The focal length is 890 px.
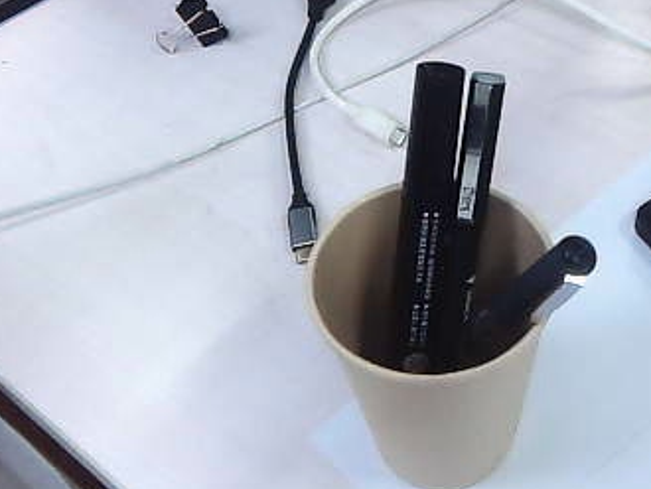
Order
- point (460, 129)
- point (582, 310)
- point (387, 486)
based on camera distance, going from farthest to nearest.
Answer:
1. point (582, 310)
2. point (387, 486)
3. point (460, 129)

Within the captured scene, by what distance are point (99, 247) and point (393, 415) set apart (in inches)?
7.69

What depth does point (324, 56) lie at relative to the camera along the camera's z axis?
487mm

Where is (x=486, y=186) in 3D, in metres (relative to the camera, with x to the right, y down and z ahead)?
(0.050, -0.018, 0.275)

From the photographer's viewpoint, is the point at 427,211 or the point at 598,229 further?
the point at 598,229

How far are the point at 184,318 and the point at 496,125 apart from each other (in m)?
0.173

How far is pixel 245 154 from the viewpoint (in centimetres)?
44.5

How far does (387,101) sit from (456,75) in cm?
19.4

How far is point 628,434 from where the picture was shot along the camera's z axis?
32.2 centimetres

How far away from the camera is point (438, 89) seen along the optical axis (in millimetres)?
264

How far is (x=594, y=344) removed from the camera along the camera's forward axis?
13.70 inches

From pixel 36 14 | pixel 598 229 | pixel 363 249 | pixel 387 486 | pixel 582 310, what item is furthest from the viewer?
pixel 36 14

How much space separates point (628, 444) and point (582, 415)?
0.064 ft

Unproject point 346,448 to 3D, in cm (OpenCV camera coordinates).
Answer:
(0.8, 7.5, 33.7)

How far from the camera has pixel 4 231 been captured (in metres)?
0.433

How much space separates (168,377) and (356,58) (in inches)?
8.09

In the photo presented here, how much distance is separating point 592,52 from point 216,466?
0.930 ft

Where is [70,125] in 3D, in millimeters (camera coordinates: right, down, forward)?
(-129, -61, 476)

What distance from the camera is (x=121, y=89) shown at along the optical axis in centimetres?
49.0

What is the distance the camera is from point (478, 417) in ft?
0.881

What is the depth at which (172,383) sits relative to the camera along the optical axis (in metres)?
0.367

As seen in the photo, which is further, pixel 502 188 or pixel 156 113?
pixel 156 113

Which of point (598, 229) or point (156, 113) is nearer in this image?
point (598, 229)
